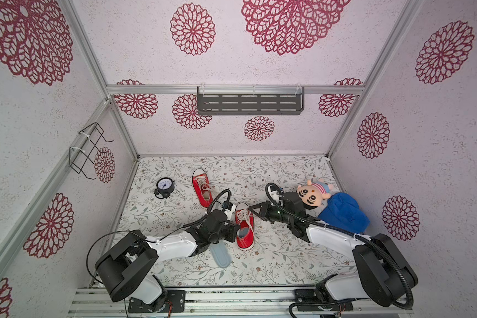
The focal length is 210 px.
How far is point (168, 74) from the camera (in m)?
0.908
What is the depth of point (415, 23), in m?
0.727
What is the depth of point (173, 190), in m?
1.074
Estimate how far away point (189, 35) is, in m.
0.796
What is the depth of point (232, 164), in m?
1.201
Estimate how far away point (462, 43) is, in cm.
58.5
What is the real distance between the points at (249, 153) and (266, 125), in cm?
21.1
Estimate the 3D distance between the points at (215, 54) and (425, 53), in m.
0.733
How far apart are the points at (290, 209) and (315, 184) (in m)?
0.394
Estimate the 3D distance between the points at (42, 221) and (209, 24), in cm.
88.1
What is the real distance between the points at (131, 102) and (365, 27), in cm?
104.3
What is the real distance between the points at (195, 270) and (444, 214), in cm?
86.3
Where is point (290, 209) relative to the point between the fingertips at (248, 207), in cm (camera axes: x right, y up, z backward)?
12.5, 1.7, 15.0
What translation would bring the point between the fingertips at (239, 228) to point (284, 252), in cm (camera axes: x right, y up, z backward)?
19.2, -10.5, -0.7
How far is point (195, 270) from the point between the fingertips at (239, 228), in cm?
24.4
